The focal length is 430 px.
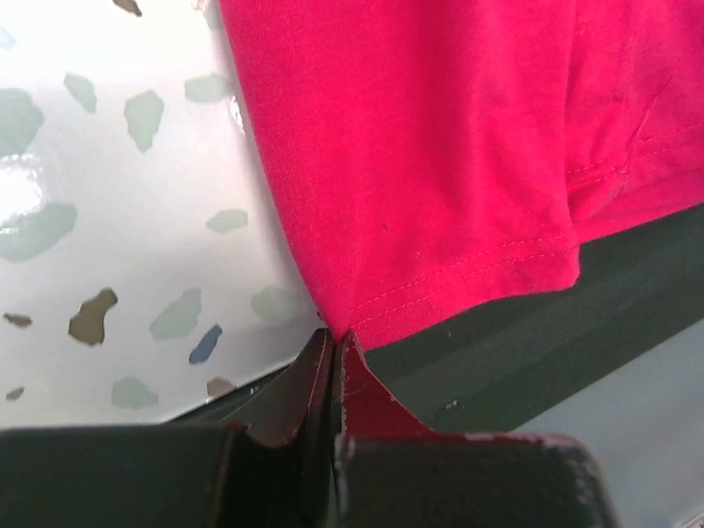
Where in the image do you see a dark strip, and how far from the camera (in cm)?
(572, 319), 21.5 cm

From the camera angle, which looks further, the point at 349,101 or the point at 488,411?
the point at 488,411

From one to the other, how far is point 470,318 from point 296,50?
4.94 inches

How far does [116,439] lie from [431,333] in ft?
0.507

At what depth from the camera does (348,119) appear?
0.121 meters

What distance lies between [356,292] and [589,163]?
0.100 meters

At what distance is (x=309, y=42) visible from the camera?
0.108 meters

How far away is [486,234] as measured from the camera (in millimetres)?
152

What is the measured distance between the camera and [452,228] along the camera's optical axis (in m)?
0.146

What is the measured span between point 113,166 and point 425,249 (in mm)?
96

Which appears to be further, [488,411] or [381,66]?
[488,411]

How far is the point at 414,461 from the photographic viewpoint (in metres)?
0.032

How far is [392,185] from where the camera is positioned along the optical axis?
0.136m

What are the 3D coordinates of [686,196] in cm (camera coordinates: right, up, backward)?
(14.1, 3.1, -18.2)

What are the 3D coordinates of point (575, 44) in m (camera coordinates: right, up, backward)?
(0.070, 0.072, -0.138)

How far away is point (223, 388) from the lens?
0.151 meters

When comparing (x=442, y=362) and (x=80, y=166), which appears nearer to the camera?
(x=80, y=166)

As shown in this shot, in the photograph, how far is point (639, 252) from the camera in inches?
8.39
